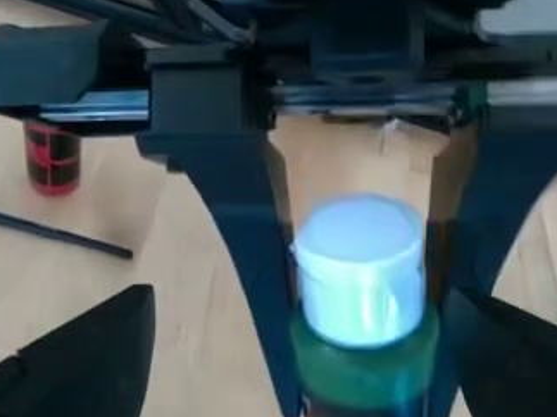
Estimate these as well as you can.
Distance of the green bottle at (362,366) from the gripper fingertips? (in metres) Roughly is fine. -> 0.02
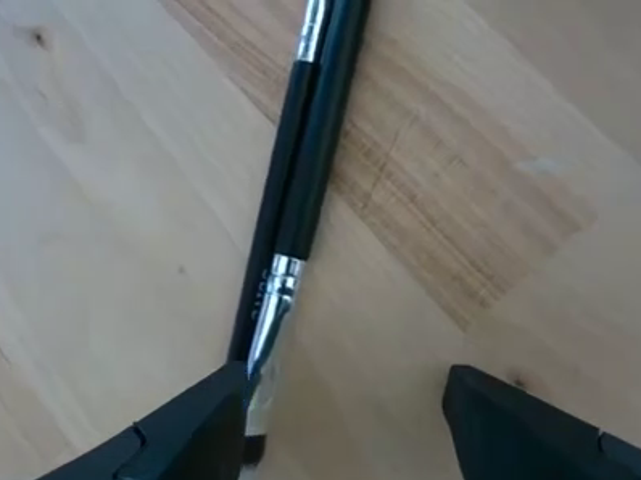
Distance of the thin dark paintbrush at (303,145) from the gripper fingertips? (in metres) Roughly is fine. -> 0.05
